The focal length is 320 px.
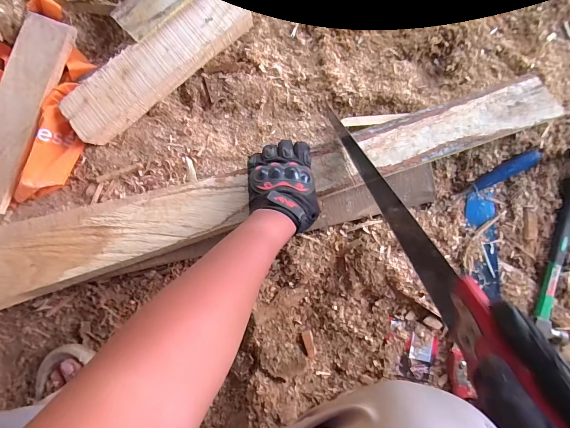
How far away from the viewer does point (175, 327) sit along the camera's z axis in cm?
24.8

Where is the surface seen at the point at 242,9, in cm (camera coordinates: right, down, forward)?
(-7.6, -36.4, 57.3)

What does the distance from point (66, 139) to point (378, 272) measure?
606 mm

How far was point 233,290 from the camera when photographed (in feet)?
0.971

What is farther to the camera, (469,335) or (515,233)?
(515,233)

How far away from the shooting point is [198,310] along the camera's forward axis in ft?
0.868

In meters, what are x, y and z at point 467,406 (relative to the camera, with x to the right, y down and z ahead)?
(0.128, 0.135, 0.223)

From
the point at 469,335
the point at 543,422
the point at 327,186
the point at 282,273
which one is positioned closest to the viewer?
the point at 543,422

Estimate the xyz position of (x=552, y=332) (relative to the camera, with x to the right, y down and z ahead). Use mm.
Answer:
(433, 191, 512)

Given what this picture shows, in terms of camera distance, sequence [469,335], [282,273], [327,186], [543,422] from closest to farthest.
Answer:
[543,422] → [469,335] → [327,186] → [282,273]

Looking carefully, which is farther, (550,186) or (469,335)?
(550,186)

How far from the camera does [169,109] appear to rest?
611 mm

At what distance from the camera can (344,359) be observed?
0.547m

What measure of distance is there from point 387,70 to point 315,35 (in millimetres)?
156

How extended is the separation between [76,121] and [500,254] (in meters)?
0.759

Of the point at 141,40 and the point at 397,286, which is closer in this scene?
the point at 397,286

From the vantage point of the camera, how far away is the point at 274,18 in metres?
0.625

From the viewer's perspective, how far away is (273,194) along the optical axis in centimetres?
41.8

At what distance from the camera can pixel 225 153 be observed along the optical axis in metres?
0.600

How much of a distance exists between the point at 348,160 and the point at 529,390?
34.3 cm

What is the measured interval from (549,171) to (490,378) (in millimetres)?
428

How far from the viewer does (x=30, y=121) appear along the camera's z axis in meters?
0.590

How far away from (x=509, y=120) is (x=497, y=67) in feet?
0.424
